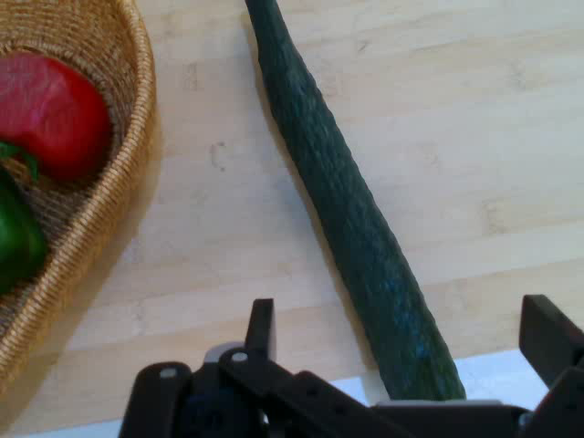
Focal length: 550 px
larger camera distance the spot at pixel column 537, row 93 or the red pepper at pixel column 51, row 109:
spot at pixel column 537, row 93
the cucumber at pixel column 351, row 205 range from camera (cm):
32.7
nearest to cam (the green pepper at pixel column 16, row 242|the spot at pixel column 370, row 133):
green pepper at pixel column 16, row 242
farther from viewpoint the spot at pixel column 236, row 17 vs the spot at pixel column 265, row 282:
spot at pixel column 236, row 17
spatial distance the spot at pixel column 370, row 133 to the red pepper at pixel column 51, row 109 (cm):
20.6
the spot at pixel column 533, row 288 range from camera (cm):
34.6
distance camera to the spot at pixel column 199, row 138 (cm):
39.3
